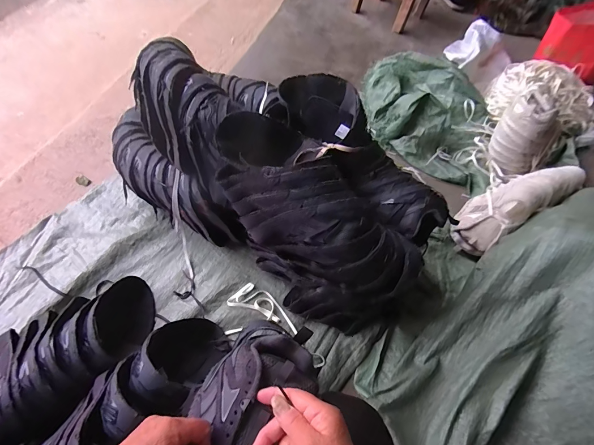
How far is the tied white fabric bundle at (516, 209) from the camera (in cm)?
93.8
